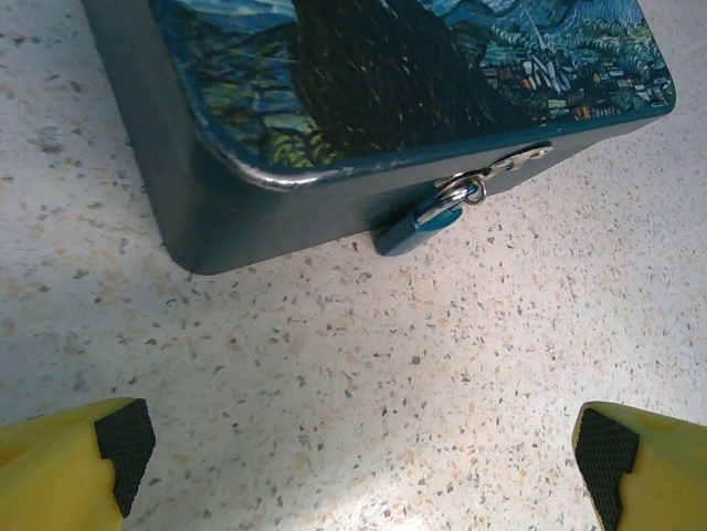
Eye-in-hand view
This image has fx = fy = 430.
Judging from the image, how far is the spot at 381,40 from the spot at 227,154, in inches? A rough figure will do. 2 inches.
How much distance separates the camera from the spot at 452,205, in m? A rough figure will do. 0.14 metres.
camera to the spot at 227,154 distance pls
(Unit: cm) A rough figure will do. 7 centimetres.
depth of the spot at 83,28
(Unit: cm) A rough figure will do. 14 centimetres.
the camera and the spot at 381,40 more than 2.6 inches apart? Yep.
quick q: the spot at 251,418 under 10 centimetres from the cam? Nope.
